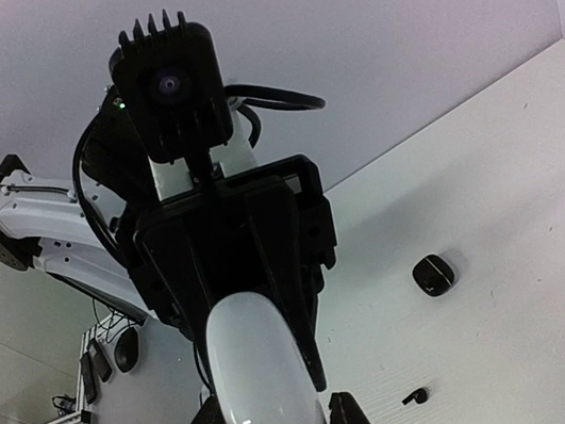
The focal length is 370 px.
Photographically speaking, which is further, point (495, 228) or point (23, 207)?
point (495, 228)

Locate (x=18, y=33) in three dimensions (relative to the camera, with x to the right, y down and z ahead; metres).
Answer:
(-0.360, -0.249, 0.372)

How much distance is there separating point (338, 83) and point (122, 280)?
0.413 metres

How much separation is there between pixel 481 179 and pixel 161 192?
0.466 m

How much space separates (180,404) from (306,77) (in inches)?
22.33

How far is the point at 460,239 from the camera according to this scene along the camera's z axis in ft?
1.478

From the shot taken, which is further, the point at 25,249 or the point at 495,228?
the point at 495,228

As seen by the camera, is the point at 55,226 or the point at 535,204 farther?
the point at 535,204

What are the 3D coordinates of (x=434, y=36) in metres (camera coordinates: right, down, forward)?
(0.238, -0.277, 0.499)

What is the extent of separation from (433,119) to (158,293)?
57.7 cm

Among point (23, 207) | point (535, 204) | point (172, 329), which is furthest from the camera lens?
point (172, 329)

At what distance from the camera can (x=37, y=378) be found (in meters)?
1.476

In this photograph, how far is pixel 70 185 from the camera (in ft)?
1.067

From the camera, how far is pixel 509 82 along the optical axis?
1.771 ft

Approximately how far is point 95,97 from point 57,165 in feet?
0.456

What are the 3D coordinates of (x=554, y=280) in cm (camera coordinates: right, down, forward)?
(31.9, 7.7, 34.1)

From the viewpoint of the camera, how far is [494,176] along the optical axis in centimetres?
46.8

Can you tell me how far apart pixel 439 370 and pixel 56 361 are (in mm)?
1706

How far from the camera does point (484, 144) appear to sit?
0.509 m

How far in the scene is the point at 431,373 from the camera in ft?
1.228

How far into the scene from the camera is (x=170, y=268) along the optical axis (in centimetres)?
13.2

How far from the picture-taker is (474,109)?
55.7cm

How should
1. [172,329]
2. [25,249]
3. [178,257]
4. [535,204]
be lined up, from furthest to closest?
[172,329] > [535,204] > [25,249] > [178,257]
